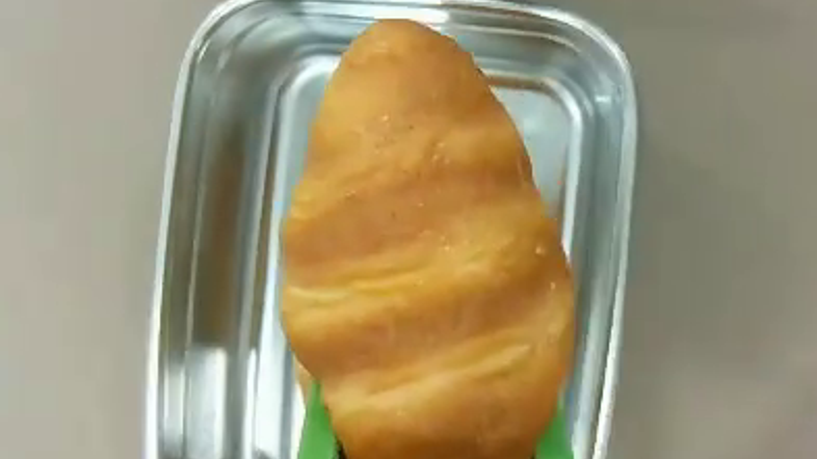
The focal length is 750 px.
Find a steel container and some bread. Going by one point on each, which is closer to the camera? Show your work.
Steel container: at (202, 279), depth ≈ 22.1 cm
Bread: at (418, 279), depth ≈ 11.3 cm
Depths: 11.3 < 22.1
Closer: bread
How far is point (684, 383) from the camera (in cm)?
24.2
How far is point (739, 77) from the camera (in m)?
0.235
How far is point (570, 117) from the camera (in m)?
0.235
